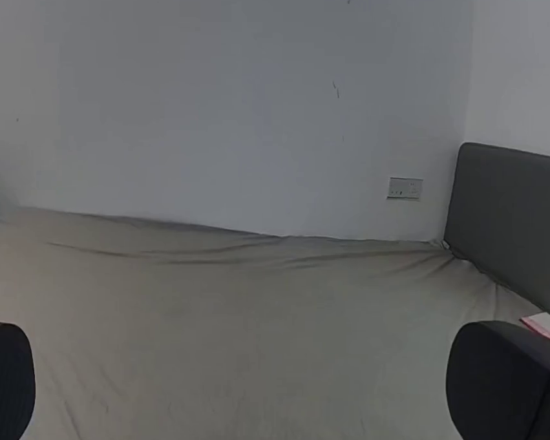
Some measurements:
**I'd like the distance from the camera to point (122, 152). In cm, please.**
roughly 138.6 centimetres

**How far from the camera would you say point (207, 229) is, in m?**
roughly 1.512 metres

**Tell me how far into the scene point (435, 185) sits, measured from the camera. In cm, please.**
roughly 164.2 centimetres

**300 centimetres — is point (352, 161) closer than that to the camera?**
yes

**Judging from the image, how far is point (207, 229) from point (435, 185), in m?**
roughly 1.065 metres

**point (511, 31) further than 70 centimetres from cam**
yes

